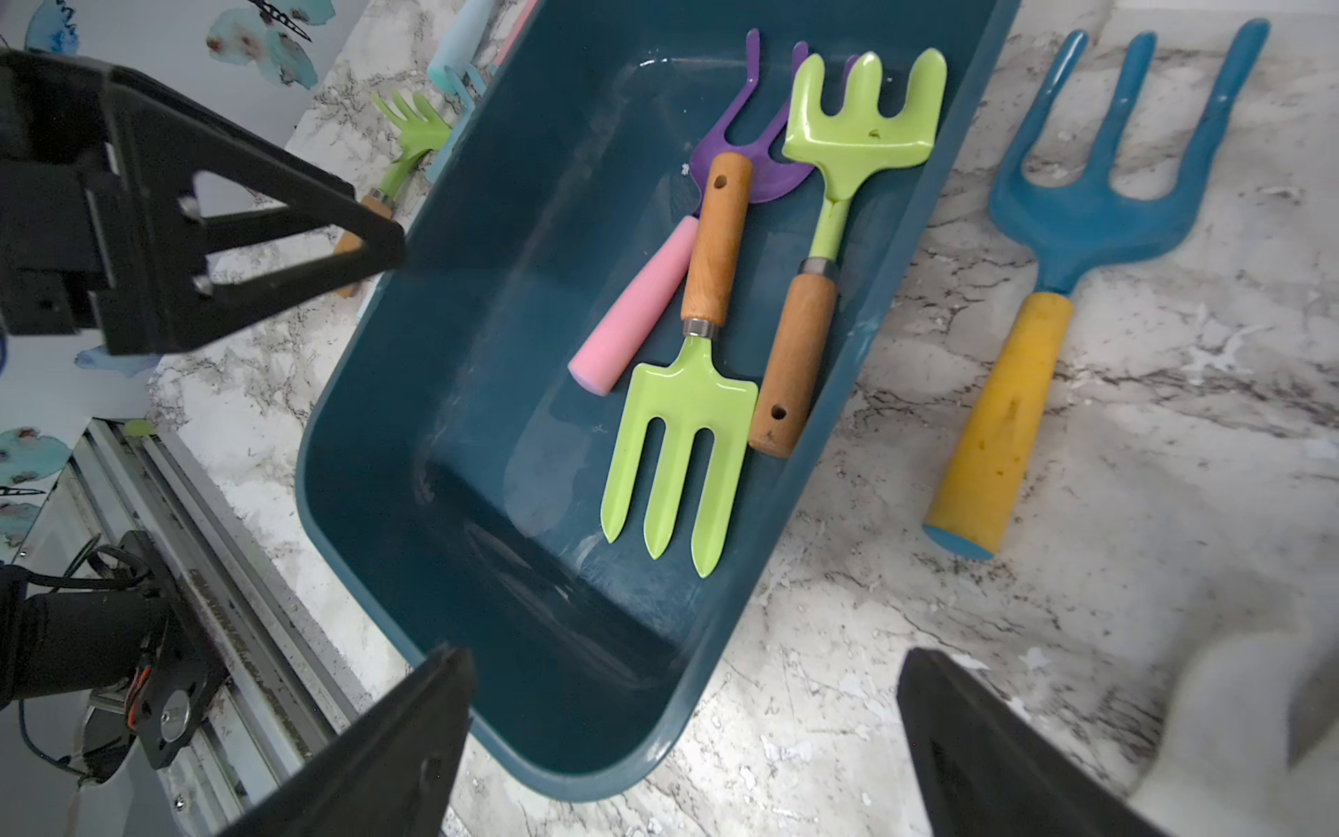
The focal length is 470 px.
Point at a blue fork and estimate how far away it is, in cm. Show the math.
Location: (1085, 228)
Opposite edges: (956, 553), (1155, 45)
Apparent size = √((1155 − 956)² + (553 − 45)²) = 546 px
Real size ≈ 21.4 cm
Depth = focal length × real size / apparent size = 470 × 21.4 / 546 = 18.4 cm
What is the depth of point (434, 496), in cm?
28.5
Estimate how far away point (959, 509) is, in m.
0.172
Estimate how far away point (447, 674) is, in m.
0.088
